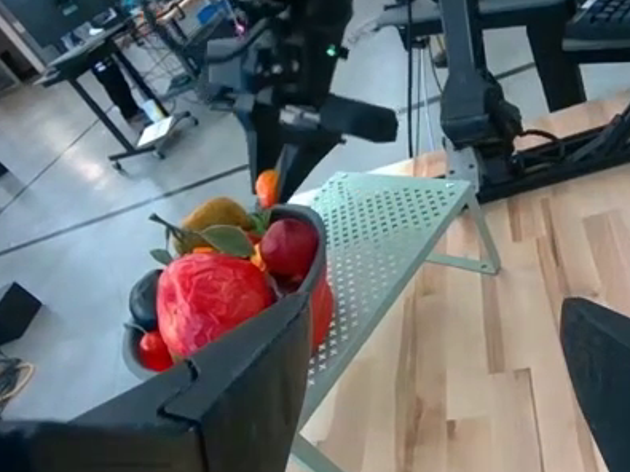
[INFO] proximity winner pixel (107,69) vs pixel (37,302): Pixel (37,302)
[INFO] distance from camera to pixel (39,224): 15 feet
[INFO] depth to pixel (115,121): 16 feet
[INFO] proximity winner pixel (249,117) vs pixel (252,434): Pixel (252,434)
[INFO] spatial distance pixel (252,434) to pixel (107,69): 16 feet
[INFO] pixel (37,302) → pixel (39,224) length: 5 feet
